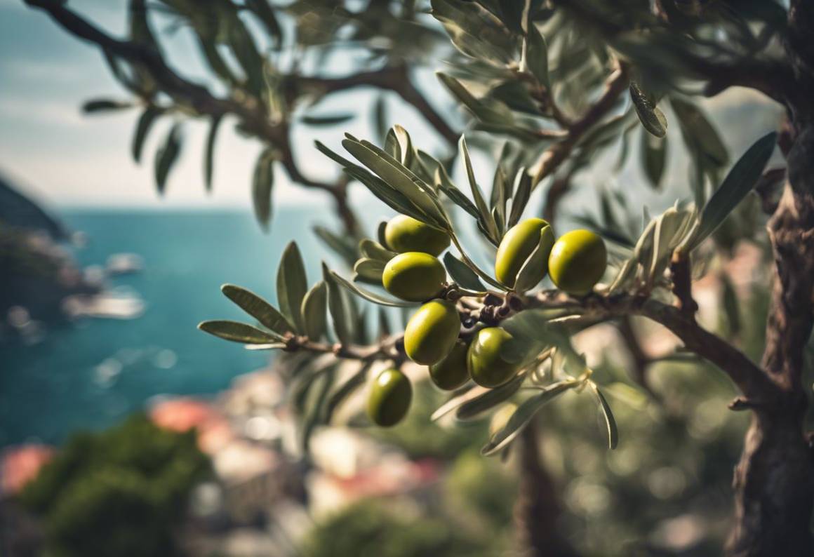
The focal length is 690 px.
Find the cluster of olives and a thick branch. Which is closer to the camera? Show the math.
Cluster of olives: at (443, 316), depth ≈ 19.6 cm
Thick branch: at (675, 325), depth ≈ 23.0 cm
Compare the depths: 19.6 < 23.0
Closer to the camera: cluster of olives
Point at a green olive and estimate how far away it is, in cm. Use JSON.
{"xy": [522, 250], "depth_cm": 19.7}
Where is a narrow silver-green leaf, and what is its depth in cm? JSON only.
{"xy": [735, 186], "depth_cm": 20.8}
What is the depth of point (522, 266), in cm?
19.5
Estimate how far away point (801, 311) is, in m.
0.237
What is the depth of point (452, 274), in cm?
20.8
